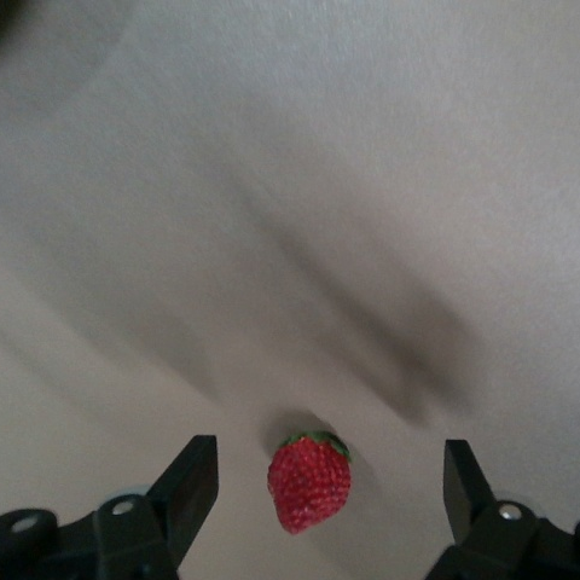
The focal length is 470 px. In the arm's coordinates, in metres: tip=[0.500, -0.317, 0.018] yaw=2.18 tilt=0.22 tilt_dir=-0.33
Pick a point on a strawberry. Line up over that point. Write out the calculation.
Strawberry: pixel (309, 474)
Going straight down, the gripper lands at: (342, 443)
Gap right in the image ~ -0.010 m
Gap up in the image ~ -0.007 m
Image right, in the arm's axes = (cos(yaw), sin(yaw)) = (cos(2.18), sin(2.18)) = (-0.572, 0.820)
Image up, in the arm's axes = (-sin(yaw), cos(yaw)) = (-0.820, -0.572)
Move = gap right * image right + gap up * image up = -0.010 * (-0.572, 0.820) + (-0.007) * (-0.820, -0.572) = (0.011, -0.004) m
Goal = tip + move = (0.500, -0.317) + (0.011, -0.004) = (0.511, -0.321) m
Length of the move = sqrt(0.011**2 + (-0.004)**2) = 0.012 m
Already lined up (within 0.02 m)? 0.012 < 0.02, so yes
